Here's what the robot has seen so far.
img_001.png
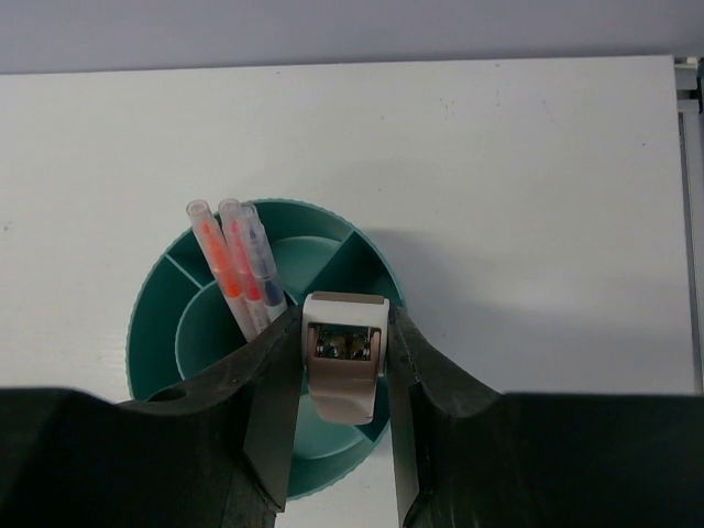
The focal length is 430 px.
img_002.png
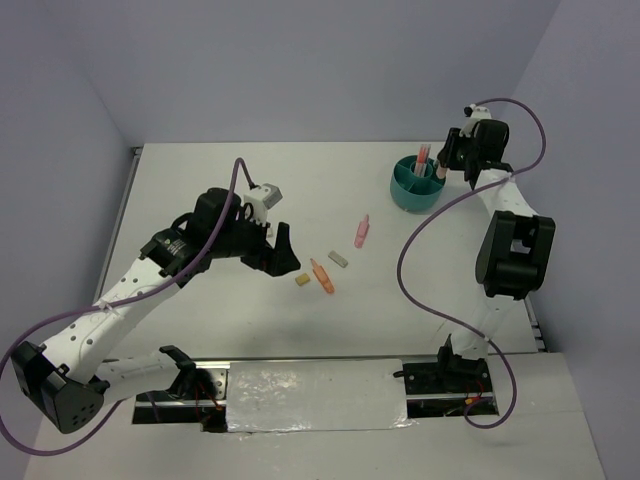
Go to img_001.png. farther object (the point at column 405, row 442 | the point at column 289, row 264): the point at column 289, row 264
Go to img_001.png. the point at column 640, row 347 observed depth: 0.274 metres
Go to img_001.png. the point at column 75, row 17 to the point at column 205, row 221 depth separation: 0.163 metres
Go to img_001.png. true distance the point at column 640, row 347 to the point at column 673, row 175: 0.120 metres
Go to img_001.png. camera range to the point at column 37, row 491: 0.033 metres
